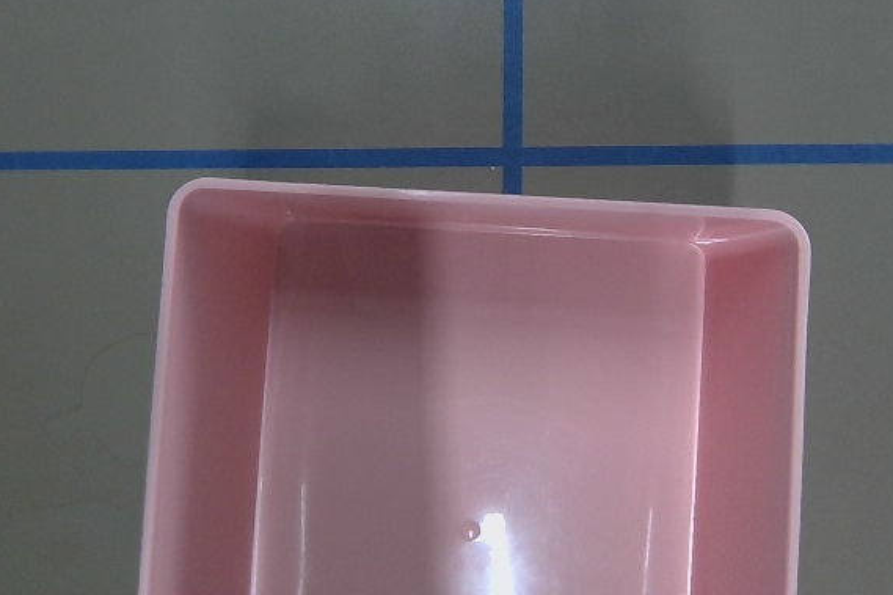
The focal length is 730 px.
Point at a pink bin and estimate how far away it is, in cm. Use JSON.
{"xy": [424, 391], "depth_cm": 37.5}
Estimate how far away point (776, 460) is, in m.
0.281
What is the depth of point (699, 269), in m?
0.368
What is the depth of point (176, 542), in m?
0.300
